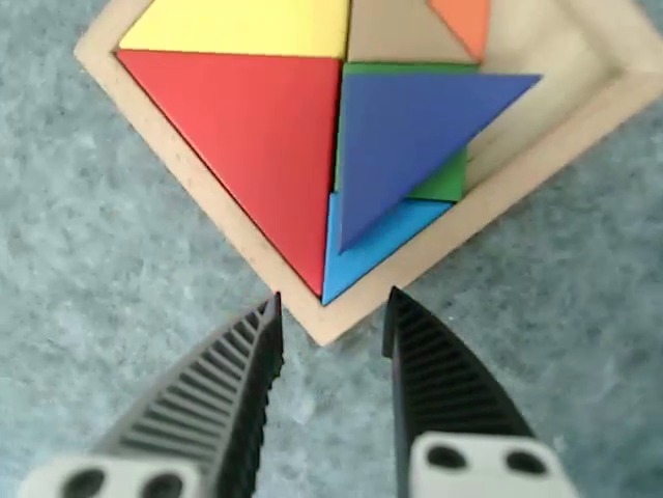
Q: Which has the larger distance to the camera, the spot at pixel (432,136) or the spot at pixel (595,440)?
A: the spot at pixel (595,440)
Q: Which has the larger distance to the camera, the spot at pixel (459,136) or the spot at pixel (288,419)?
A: the spot at pixel (288,419)
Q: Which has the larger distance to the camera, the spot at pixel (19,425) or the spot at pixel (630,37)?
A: the spot at pixel (19,425)
